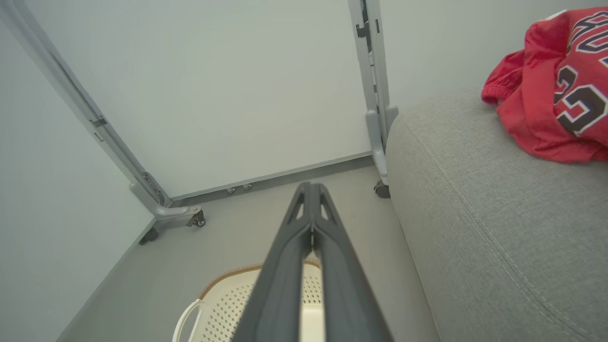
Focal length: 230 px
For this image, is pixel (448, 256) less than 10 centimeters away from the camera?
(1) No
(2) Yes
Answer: 1
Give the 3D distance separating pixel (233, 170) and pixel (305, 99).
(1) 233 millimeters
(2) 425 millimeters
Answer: 2
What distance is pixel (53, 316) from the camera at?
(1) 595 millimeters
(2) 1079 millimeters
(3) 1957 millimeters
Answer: 1
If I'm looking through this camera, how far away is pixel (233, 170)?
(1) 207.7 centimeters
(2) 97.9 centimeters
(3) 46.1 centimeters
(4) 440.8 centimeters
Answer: 2
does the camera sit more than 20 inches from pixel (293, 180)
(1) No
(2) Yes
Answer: 2
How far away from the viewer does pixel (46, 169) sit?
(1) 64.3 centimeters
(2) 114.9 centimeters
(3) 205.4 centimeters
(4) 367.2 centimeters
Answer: 1
